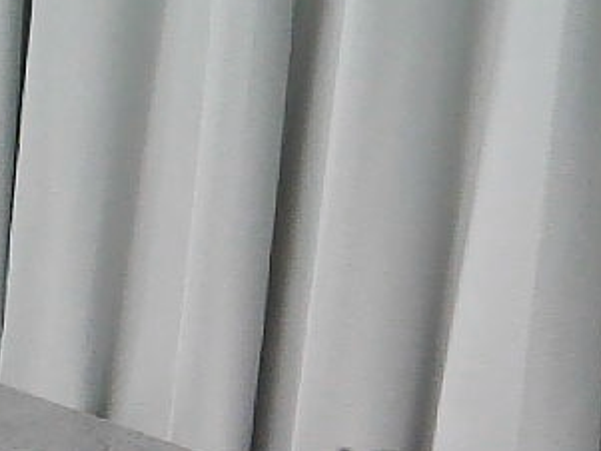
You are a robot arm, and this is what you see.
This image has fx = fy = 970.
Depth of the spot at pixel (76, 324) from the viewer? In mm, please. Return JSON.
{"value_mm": 870}
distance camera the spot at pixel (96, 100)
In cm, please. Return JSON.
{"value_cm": 84.9}
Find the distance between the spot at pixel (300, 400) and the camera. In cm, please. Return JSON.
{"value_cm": 76.2}
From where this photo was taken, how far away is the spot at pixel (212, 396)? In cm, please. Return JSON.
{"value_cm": 79.8}
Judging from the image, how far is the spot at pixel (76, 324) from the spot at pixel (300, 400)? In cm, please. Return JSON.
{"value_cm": 22.9}
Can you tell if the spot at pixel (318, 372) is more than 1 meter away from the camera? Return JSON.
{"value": false}
